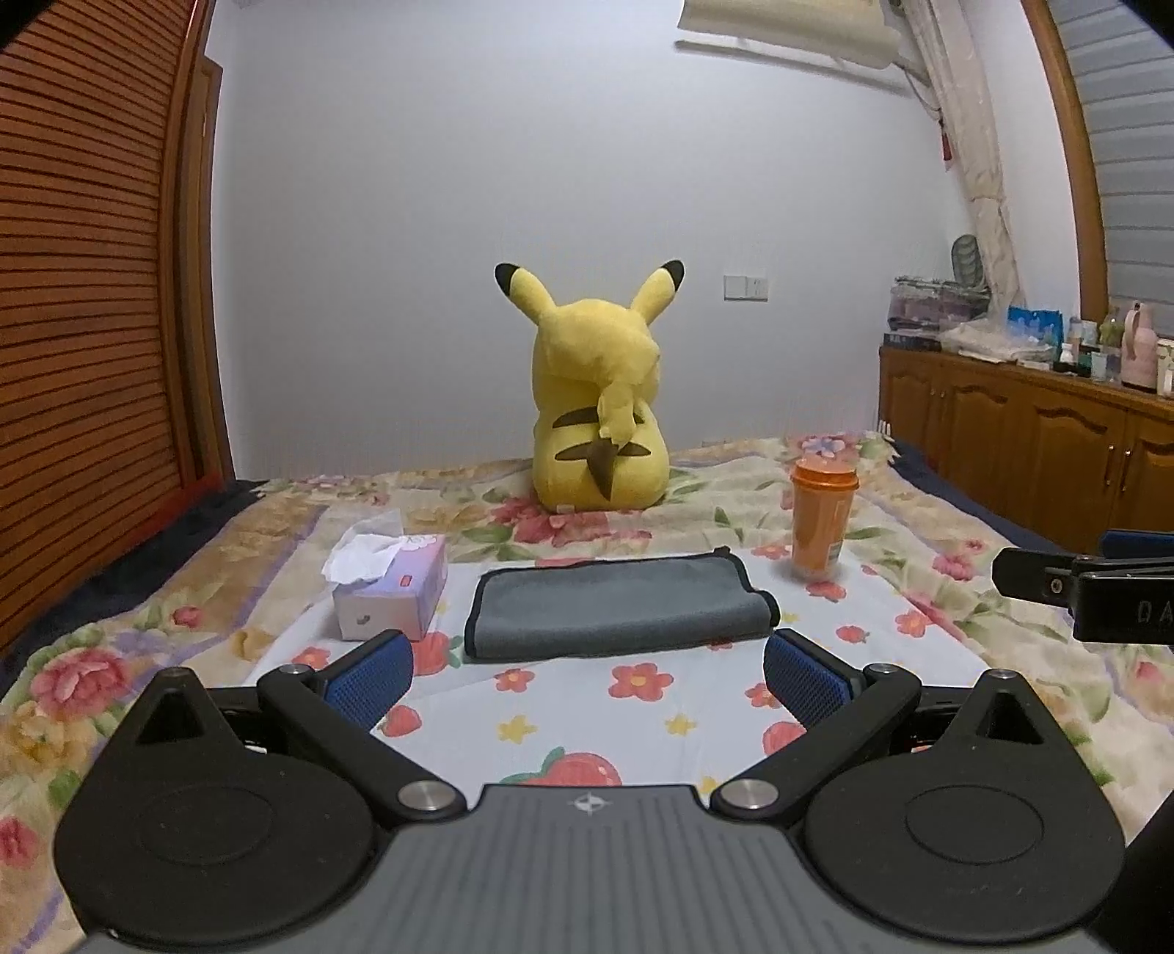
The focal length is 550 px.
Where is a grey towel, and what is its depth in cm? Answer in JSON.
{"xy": [601, 607], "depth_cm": 54.2}
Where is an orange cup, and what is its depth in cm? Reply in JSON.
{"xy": [825, 485], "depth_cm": 56.5}
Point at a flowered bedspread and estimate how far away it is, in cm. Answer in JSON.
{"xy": [213, 621], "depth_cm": 52.7}
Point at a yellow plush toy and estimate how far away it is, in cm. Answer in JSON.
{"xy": [601, 455], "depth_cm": 84.8}
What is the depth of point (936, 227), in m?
1.731
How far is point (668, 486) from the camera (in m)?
1.035
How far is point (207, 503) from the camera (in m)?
0.823
